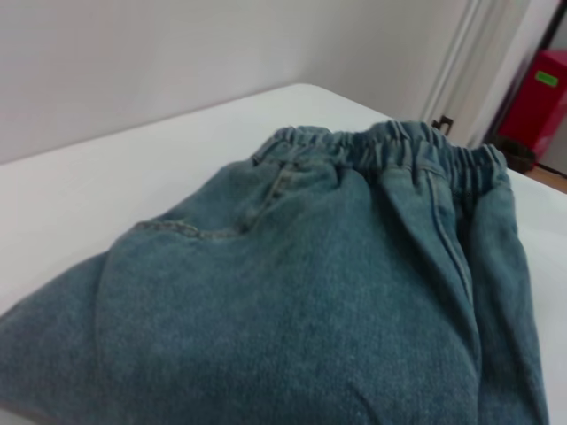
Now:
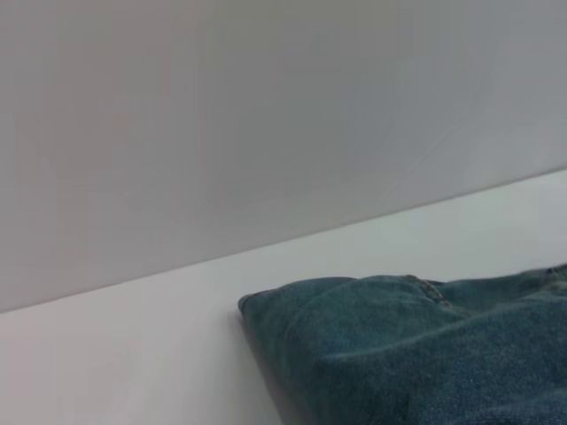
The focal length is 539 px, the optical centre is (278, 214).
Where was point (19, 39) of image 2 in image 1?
out of view
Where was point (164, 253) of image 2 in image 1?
out of view
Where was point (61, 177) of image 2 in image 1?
out of view
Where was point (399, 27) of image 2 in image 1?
out of view
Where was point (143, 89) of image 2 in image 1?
out of view
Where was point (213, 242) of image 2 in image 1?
out of view
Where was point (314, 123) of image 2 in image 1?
out of view
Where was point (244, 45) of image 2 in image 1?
out of view
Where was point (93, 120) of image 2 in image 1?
out of view
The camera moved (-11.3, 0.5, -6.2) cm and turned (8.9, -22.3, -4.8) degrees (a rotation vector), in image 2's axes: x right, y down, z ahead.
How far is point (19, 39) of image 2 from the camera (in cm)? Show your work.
In image 1: out of view, so can't triangulate
Depth by eye ≈ 27.6 cm
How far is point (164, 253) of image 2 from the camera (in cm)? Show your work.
In image 1: out of view, so can't triangulate
Depth by eye ≈ 40.0 cm
